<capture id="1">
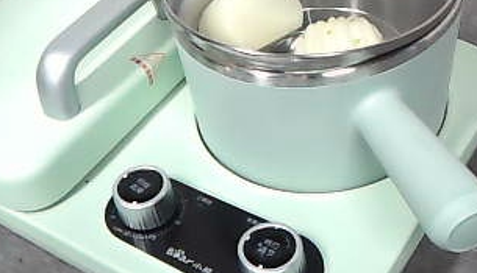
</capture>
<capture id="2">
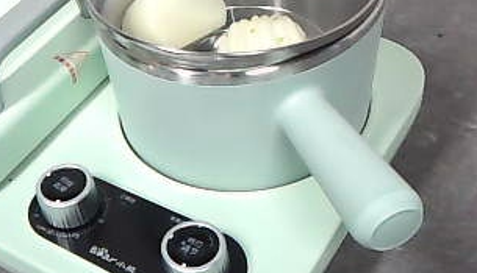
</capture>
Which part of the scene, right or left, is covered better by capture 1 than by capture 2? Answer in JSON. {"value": "left"}
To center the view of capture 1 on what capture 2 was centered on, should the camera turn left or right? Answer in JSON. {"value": "right"}
